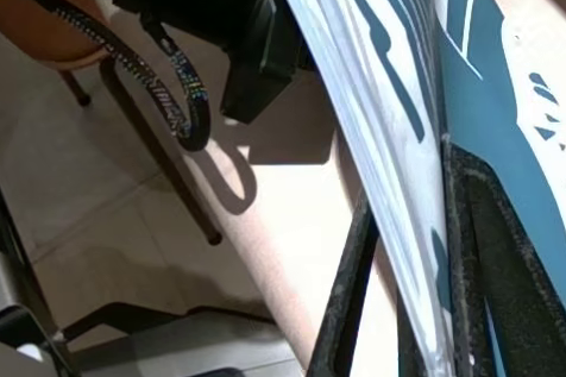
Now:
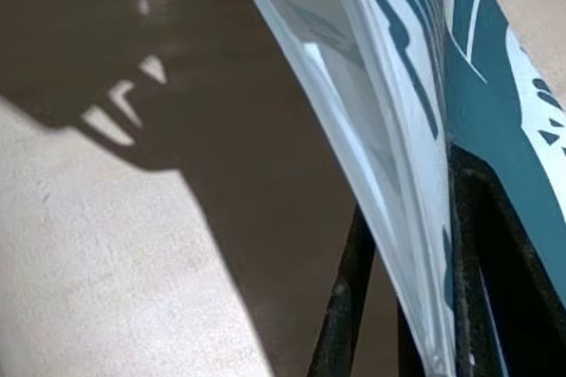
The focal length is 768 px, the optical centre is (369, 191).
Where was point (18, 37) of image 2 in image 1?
[248, 123]
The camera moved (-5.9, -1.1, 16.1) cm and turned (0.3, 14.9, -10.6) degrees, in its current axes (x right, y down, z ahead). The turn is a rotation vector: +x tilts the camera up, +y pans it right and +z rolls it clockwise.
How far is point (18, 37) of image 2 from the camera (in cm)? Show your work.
In image 1: (248, 123)
Lens distortion: small
Corrected for the turn = (248, 123) rotated by (-0.3, -14.9, 10.6) degrees = (47, 80)
Shift in y = 80 - 37 = 43 px
Pixels from centre = 80 - 191 = -111 px
Depth = (focal length × move down - pixels from centre × move ahead) / shift = (768 × (-1.1) - (-111) × 16.1) / 43 = (-844.8 - (-1787.1)) / 43 = 942.3 / 43 = 21.9 cm
